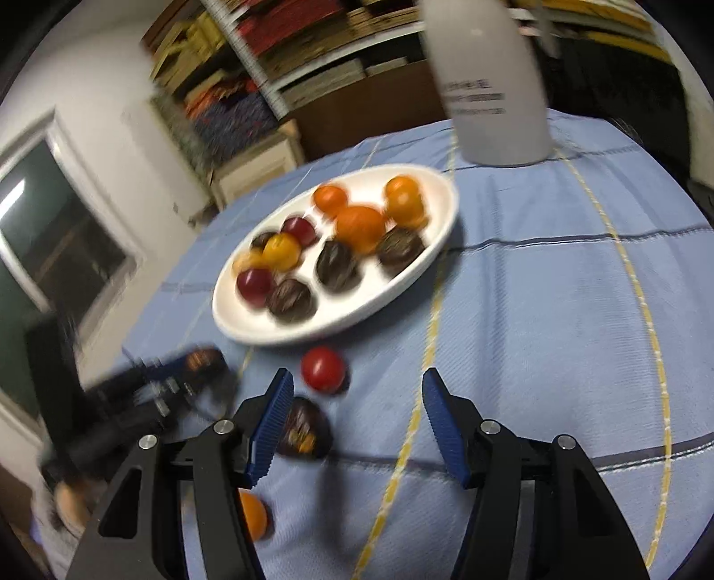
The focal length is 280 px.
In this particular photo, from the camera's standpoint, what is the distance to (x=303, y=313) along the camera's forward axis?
20.5 cm

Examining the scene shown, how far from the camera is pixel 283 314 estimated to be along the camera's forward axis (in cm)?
20.5

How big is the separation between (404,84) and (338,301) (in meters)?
1.035

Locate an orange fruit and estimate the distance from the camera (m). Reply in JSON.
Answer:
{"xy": [251, 515], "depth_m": 0.111}

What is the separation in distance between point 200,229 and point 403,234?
152.5 centimetres

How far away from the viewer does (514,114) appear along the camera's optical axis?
212mm

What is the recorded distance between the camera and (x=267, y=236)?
0.281 m

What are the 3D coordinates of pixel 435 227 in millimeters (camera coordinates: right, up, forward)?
(63, 63, 214)

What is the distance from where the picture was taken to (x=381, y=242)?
0.200 metres

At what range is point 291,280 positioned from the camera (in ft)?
0.711

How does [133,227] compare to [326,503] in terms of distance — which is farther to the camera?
[133,227]

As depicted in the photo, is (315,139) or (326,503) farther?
(315,139)

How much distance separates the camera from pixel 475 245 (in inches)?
7.99

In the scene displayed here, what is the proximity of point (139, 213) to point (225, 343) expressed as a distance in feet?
4.366

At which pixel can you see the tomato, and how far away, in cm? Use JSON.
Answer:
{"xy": [323, 369], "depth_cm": 15.9}

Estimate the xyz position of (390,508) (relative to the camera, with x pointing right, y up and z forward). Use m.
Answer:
(0.016, -0.101, 0.108)

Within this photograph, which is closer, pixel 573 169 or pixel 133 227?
pixel 573 169

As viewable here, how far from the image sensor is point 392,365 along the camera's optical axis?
16.7 cm

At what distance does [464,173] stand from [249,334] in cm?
29.3
